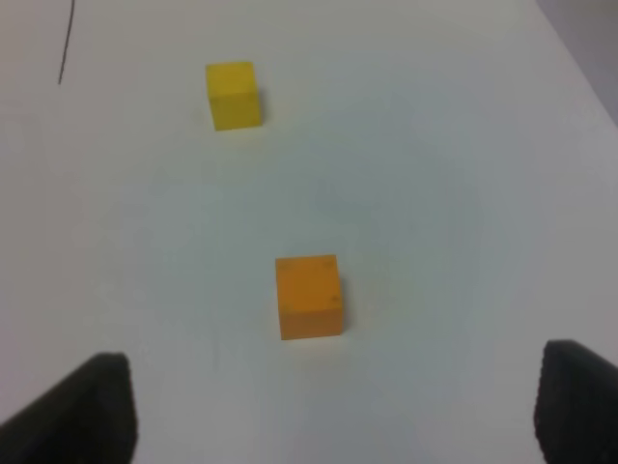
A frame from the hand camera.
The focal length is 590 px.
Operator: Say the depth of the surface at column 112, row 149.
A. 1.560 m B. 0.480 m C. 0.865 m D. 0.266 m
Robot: B. 0.480 m
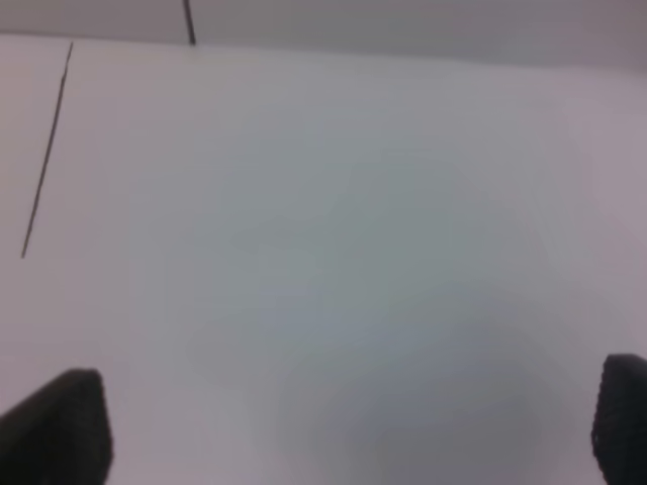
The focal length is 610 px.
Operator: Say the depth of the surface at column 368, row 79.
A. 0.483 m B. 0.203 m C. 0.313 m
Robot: A. 0.483 m
